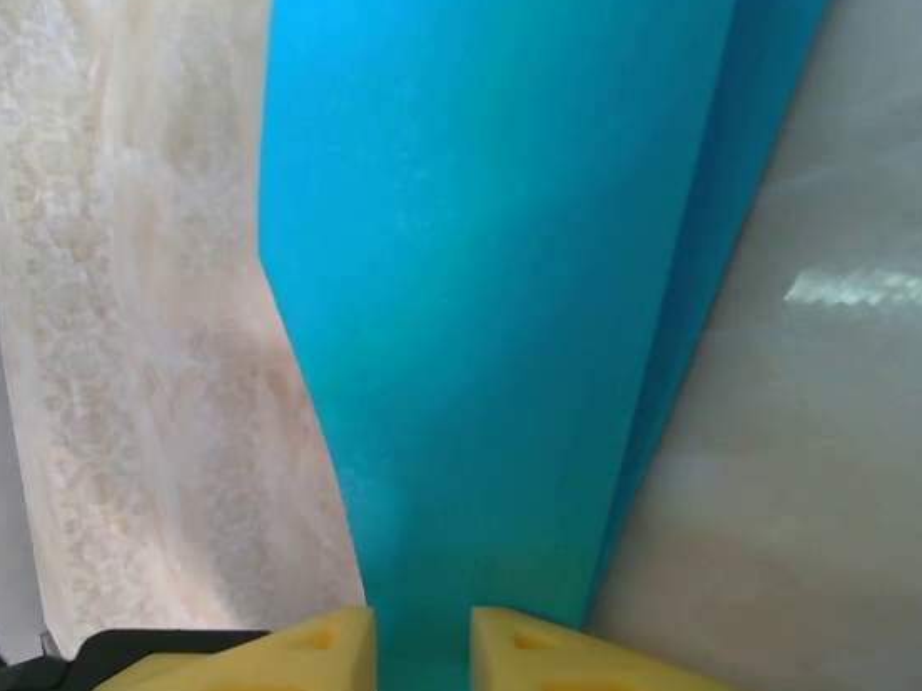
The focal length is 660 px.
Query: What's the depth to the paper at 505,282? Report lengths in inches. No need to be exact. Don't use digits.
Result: three inches
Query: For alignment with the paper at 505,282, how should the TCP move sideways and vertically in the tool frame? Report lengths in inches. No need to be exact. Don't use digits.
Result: right: zero inches; up: two inches
